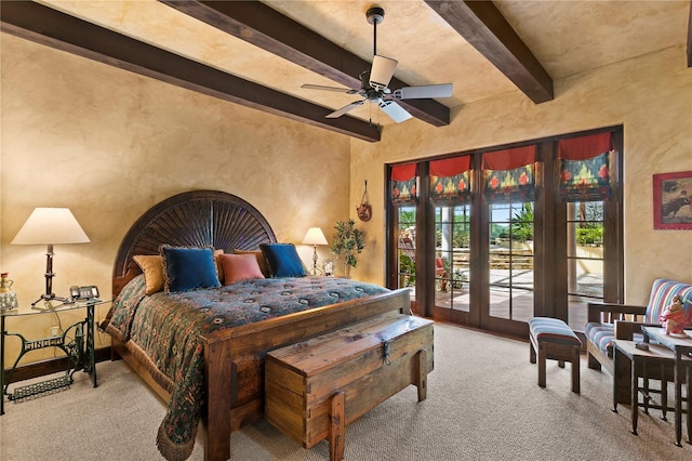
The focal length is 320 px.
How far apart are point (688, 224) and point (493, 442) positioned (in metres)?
2.78

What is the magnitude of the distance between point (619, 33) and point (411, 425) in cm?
374

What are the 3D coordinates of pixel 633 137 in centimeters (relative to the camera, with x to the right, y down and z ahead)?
(293, -94, 330)

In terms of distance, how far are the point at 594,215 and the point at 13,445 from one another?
5.40m

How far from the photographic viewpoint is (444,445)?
6.68ft

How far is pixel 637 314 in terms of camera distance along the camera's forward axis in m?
2.95

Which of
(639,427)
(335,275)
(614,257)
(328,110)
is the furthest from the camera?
(335,275)

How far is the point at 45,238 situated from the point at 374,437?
3009 millimetres

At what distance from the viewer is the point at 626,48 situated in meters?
3.13

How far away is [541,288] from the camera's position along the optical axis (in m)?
4.04

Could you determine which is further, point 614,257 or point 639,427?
point 614,257

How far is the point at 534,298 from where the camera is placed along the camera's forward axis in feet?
13.4

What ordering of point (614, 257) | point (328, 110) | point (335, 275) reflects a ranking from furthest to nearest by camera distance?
point (335, 275) → point (328, 110) → point (614, 257)

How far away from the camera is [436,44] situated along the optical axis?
3.03 m

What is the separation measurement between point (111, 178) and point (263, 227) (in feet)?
6.12

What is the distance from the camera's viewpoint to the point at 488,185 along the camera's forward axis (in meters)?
4.43

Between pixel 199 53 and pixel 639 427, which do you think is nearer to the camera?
pixel 639 427

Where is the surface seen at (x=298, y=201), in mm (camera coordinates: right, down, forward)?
(-758, -462, 5215)

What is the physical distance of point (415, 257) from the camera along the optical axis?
5242 mm

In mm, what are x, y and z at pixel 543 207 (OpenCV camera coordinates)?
(2441, -288, 4004)

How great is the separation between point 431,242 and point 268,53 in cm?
343

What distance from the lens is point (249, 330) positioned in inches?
80.7

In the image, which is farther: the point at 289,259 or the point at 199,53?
the point at 289,259
